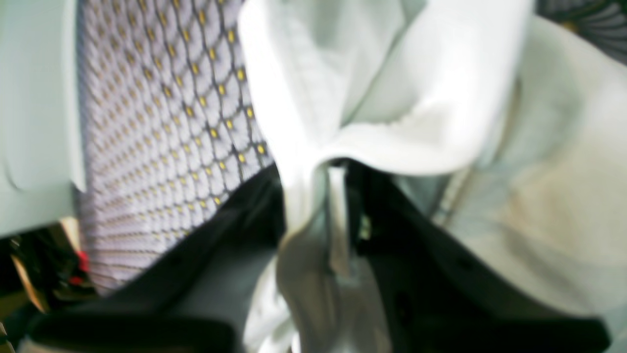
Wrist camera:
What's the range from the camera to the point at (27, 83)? 44.0 centimeters.
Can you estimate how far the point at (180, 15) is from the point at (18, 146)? 51.6 centimeters.
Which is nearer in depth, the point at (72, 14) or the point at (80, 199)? The point at (72, 14).
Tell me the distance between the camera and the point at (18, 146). 47.6 centimeters.
